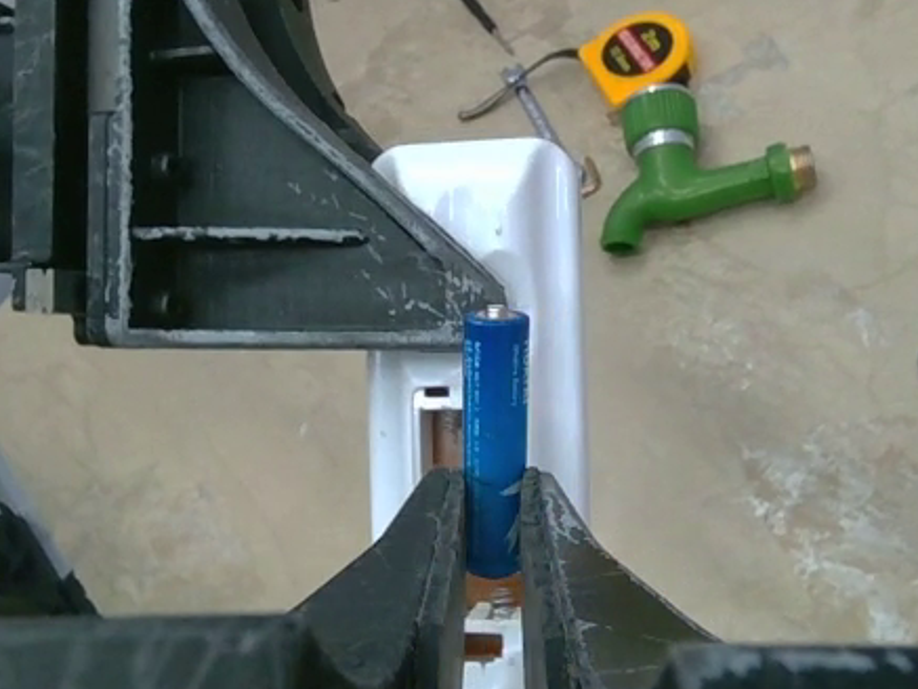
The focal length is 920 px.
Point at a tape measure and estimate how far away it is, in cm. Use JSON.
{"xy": [637, 57], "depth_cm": 49.5}
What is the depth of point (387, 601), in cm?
8.8
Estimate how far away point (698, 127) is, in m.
0.457
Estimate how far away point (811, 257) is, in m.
0.422
